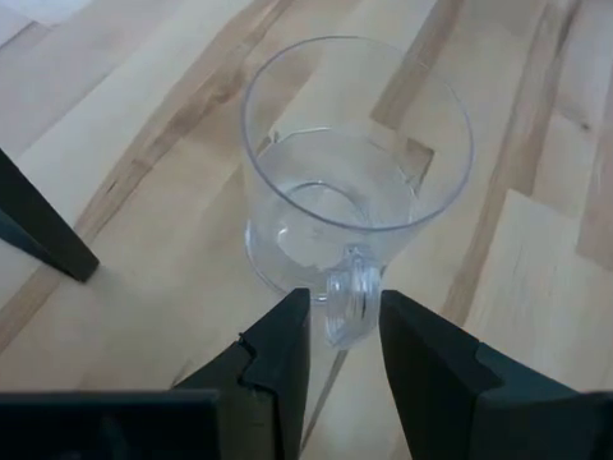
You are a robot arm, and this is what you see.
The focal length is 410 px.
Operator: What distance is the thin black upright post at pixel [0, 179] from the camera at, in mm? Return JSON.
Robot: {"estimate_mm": 105}
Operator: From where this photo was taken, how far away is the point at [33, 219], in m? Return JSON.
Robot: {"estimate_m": 0.124}
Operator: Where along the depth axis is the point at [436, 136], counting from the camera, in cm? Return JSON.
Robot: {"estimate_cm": 23.7}
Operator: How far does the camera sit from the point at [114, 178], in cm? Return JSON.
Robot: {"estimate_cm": 19.8}
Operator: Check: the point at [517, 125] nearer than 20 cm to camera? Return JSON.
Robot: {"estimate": false}
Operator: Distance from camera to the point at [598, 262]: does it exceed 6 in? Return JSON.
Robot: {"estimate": true}
